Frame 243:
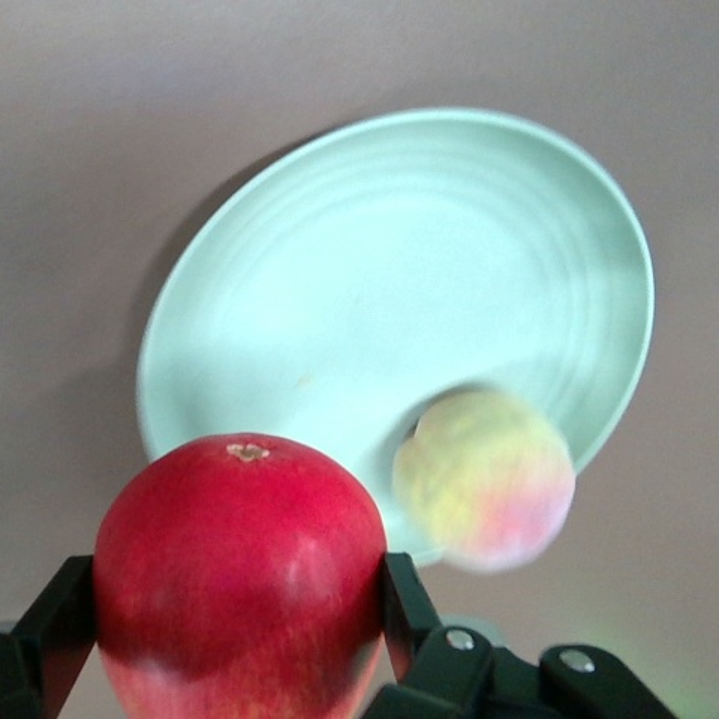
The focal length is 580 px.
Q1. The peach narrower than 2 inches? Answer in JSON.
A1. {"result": false}

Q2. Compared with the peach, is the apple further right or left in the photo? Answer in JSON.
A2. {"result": "left"}

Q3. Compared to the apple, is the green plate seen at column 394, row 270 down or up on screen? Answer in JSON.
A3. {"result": "up"}

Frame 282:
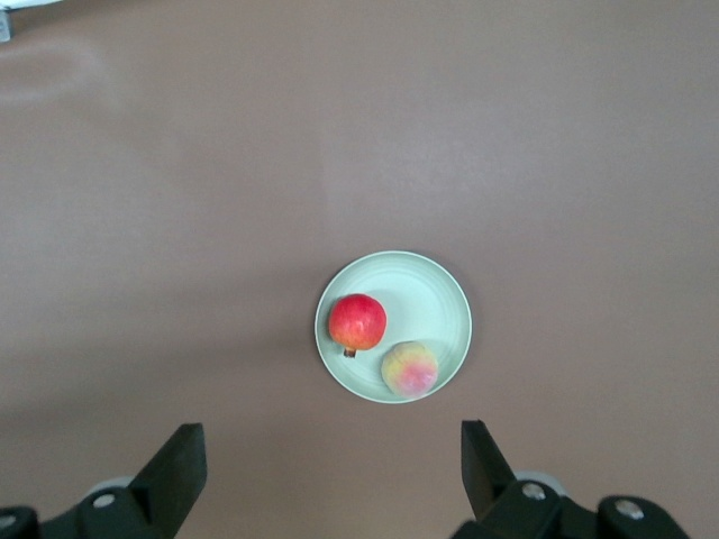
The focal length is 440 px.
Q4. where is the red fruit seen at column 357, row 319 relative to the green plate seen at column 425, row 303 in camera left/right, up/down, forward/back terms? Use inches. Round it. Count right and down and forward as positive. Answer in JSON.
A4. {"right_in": -4, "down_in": 1, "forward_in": -3}

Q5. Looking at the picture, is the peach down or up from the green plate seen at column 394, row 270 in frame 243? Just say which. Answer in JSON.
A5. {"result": "down"}

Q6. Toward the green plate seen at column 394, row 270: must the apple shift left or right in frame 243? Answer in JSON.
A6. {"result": "right"}

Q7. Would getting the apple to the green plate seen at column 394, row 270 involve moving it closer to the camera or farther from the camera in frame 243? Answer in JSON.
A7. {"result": "farther"}

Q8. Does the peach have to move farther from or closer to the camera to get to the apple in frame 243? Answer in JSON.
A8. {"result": "closer"}

